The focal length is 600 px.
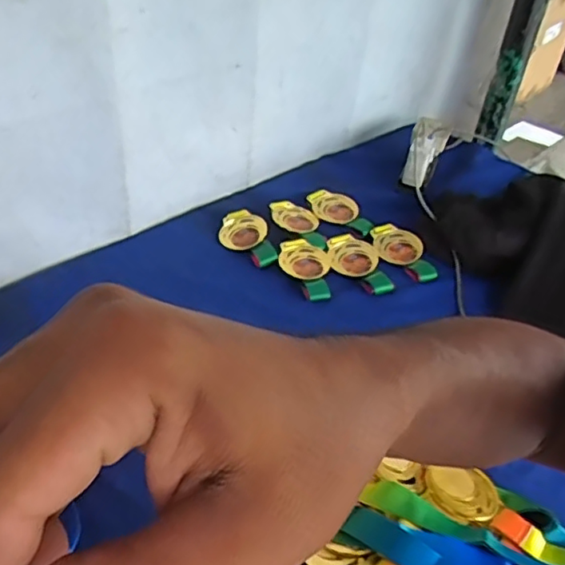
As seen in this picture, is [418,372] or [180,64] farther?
[180,64]

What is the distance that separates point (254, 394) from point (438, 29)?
1.016 m

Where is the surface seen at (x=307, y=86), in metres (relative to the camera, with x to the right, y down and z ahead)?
(0.036, -0.287, 0.882)

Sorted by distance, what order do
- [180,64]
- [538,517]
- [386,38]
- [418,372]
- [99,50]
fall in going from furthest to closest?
[386,38]
[180,64]
[99,50]
[538,517]
[418,372]

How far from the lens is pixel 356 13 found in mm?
834

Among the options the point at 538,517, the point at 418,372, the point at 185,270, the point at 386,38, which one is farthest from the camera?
the point at 386,38

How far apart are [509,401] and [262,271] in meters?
0.466

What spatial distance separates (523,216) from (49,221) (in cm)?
56.4

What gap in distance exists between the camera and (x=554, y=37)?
6.672ft

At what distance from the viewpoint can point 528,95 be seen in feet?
7.151

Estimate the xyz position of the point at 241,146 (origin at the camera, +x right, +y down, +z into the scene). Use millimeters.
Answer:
(-58, -191, 845)

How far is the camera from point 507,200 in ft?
2.477

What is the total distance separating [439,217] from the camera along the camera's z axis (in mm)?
777

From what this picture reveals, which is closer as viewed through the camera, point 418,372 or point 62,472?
point 62,472

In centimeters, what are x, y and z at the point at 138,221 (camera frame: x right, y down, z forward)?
(-18.9, -8.0, 78.2)

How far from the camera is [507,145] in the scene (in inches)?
80.28

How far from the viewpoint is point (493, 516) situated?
1.669ft

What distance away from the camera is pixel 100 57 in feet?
2.039

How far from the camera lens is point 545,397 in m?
0.305

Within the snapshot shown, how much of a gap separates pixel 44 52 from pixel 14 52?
29mm

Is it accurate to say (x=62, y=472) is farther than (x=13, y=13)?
No

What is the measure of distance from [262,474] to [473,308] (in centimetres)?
67.7

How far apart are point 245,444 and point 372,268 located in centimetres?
63.3
